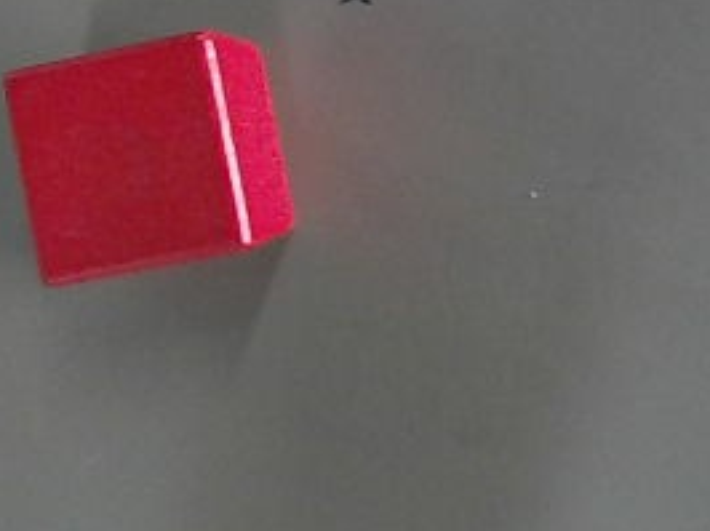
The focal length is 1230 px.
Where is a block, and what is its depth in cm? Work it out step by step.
Pixel: (150, 164)
Edge pixels: (21, 180), (275, 130)
Size in the image = √((275 − 21)² + (180 − 130)²) = 259 px
Physical size ≈ 6.2 cm
Depth = focal length × physical size ÷ size in the image = 1230 × 6.2 ÷ 259 = 29.4 cm
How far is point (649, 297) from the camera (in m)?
0.303
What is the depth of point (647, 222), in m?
0.303
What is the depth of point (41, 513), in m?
0.325
